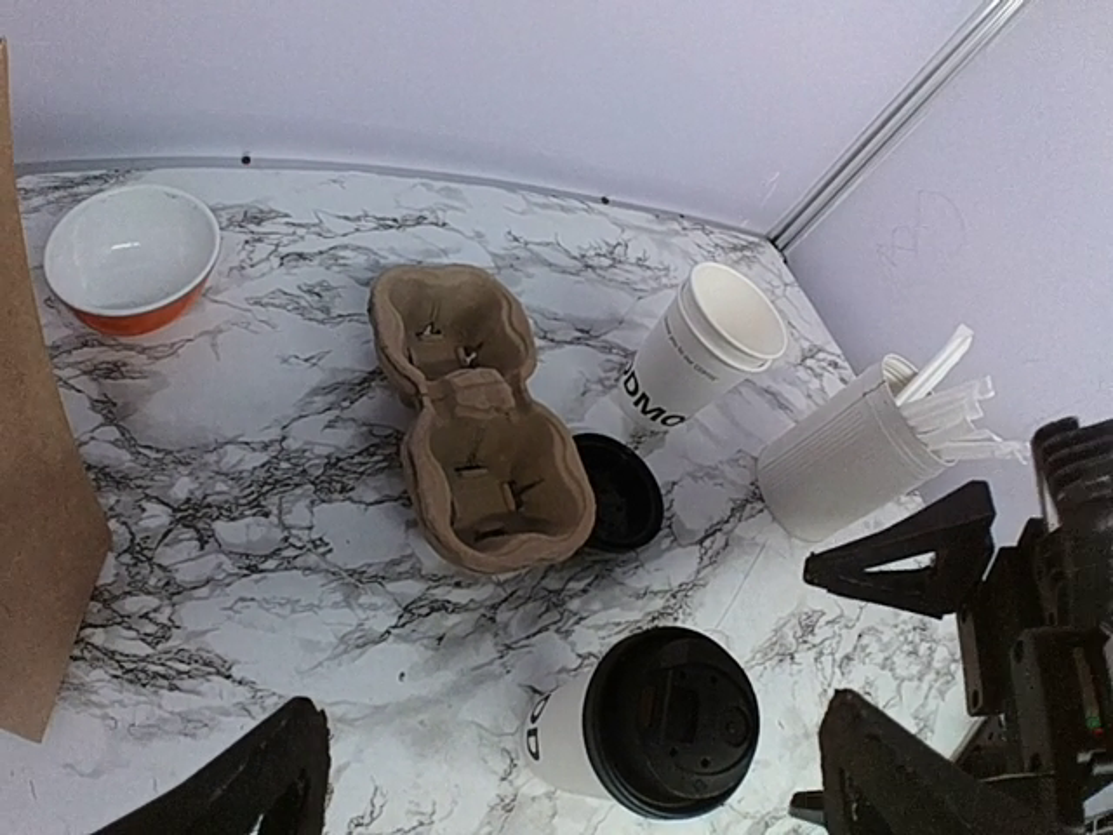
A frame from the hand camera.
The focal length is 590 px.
(1) If the camera's view of one object were obstructed by the other after lining them up, which would be doing the obstructing, the black lid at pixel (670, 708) or the lidless white cup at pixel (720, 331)?
1) the black lid
2) the lidless white cup
Solution: 1
(2) A robot must reject the incorrect claim about distance to the camera. Which does it reject: the black lid is nearer or the lidless white cup is nearer?
1) the black lid is nearer
2) the lidless white cup is nearer
Solution: 2
(3) Ranked by vertical place in the image, with rank 1 nearest the top edge, which of the lidless white cup or the black lid has the lower-numbered rank?
1) the lidless white cup
2) the black lid
Solution: 1
